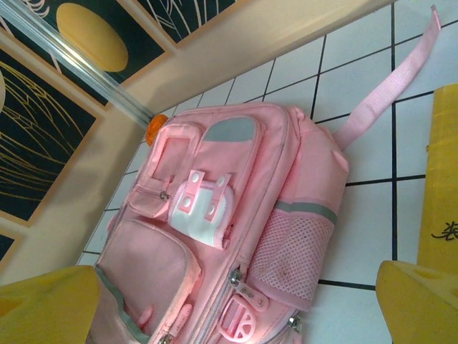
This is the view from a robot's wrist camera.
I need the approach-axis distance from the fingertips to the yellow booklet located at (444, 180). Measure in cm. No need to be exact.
12
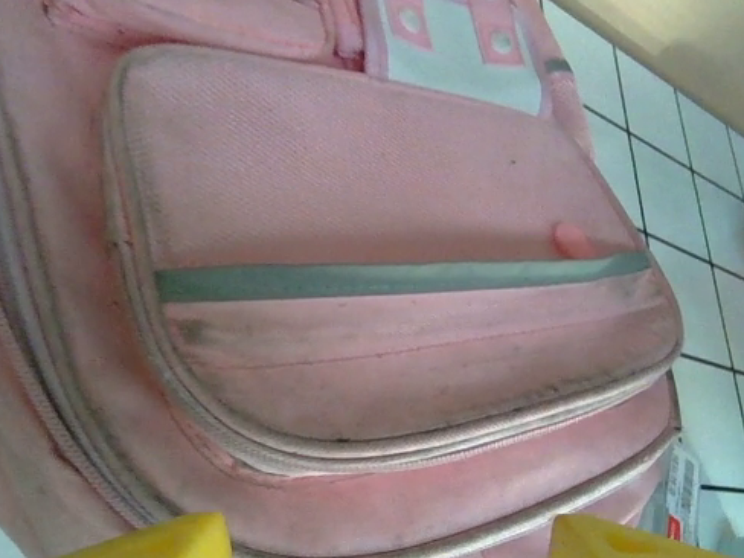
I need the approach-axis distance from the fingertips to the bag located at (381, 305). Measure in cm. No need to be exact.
10
